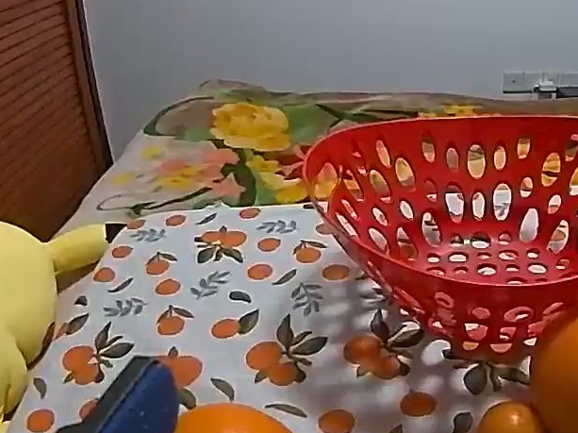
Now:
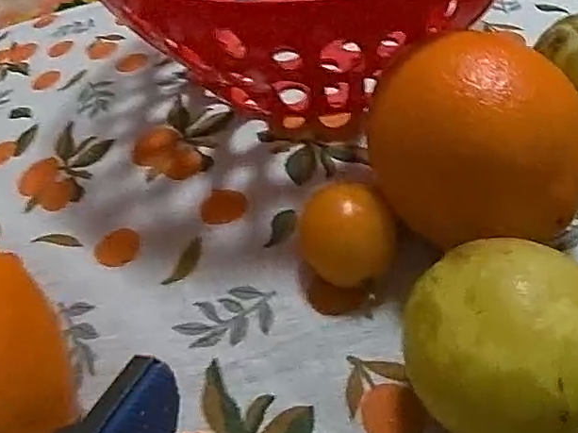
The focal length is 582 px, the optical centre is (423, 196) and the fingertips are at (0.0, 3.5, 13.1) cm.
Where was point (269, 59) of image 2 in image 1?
[463, 308]
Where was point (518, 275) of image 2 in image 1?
out of view
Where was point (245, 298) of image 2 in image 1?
out of view
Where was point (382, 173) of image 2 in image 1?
[537, 395]
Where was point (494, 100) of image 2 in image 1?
out of view
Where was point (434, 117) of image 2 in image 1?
out of view
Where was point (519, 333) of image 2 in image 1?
out of view
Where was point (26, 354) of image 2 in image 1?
out of view
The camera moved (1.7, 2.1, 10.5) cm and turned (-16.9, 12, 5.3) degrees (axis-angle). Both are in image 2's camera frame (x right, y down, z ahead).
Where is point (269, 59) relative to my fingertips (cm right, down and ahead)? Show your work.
Same point in image 1: (463, 308)
Lens distortion: too large to triangulate
Depth by eye: about 20.5 cm
Right of the camera: about -5.7 cm
Down from the camera: about -5.0 cm
From the fingertips = (right, down, depth) - fingertips = (-5.7, -5.0, 20.5) - (0.0, 3.5, 13.1) = (-5.7, -8.5, 7.4) cm
Would the fingertips close on that exact spot? no
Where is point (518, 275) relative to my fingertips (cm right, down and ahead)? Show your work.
Same point in image 1: out of view, so can't triangulate
Depth by eye: about 14.2 cm
Right of the camera = (x - centre x) * depth / focal length = (518 - 423) * 14.2 / 582 = 2.3 cm
Down from the camera = (y - centre y) * depth / focal length = (275 - 196) * 14.2 / 582 = 1.9 cm
From the fingertips = (right, down, depth) - fingertips = (2.3, 1.9, 14.2) - (0.0, 3.5, 13.1) = (2.3, -1.6, 1.1) cm
Would the fingertips close on that exact spot? maybe
